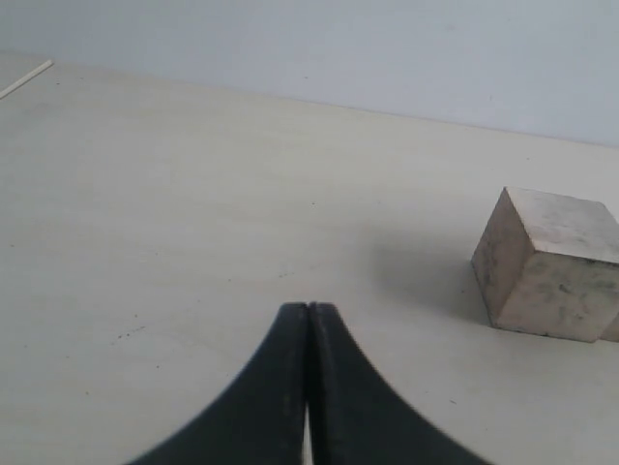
What's the distance to the spot at (241, 279) from the camera position in centimeters? Answer in a sentence. The depth is 36.4 cm.
How far is the spot at (132, 176) from me, looking through this camera in centimeters? Answer in a sentence. Its depth is about 46.1 cm.
How far into the scene is the spot at (106, 275), counting from the camera in centimeters? Answer in a sentence. Its depth is about 35.5 cm.
